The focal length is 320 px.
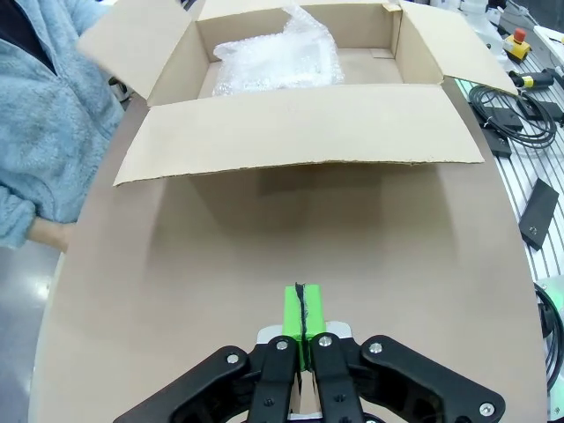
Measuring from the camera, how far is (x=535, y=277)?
407mm

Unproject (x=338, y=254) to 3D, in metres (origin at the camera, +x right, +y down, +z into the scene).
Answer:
(0.062, 0.040, 0.332)

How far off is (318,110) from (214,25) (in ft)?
1.12

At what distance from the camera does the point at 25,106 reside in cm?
34.8

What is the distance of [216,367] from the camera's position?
93 mm

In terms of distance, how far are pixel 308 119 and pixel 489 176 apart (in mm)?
258

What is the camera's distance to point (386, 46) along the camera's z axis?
507mm

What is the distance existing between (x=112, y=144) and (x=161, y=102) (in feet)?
0.53

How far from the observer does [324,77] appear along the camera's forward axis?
0.40 metres

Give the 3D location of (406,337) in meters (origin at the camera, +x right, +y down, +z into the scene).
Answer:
(0.122, 0.118, 0.277)

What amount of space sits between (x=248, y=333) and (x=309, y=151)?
0.18 meters

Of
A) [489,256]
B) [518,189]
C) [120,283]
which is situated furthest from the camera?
[518,189]

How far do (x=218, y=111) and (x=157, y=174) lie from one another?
0.315 feet

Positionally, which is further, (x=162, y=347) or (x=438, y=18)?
(x=438, y=18)

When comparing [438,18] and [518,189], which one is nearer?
[438,18]

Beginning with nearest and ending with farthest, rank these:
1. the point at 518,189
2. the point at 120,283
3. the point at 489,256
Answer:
the point at 489,256 → the point at 120,283 → the point at 518,189

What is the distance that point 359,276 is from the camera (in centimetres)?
31.7

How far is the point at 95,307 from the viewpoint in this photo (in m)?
0.33

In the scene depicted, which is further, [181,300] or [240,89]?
[240,89]

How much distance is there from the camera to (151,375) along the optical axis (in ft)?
0.94

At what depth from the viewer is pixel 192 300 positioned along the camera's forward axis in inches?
12.86

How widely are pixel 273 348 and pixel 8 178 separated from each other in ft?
1.77

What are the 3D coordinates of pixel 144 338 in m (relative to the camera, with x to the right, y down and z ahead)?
(-0.149, 0.134, 0.310)
